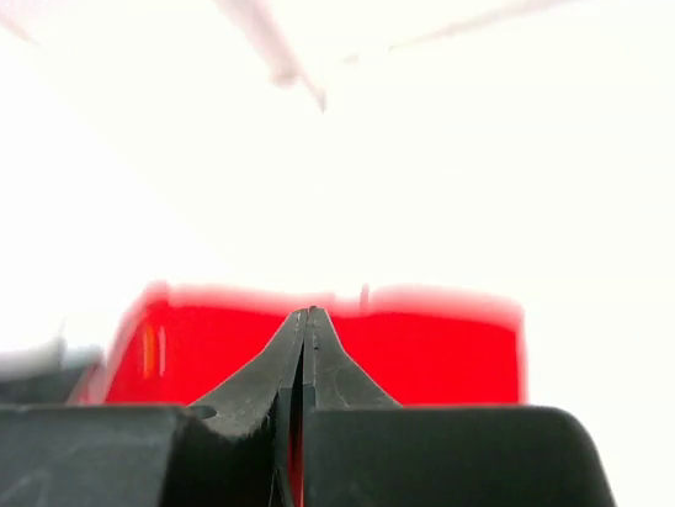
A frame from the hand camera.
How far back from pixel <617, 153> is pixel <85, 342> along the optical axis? The front-to-back separation from pixel <617, 153> back to pixel <85, 342> is 29.3 centimeters.
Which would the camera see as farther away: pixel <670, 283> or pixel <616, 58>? From the camera's viewpoint, the farther of pixel <670, 283> and pixel <616, 58> is pixel <616, 58>.
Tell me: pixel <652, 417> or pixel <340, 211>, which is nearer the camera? Between pixel <340, 211> and pixel <652, 417>, the nearer to the camera turns out to be pixel <652, 417>.
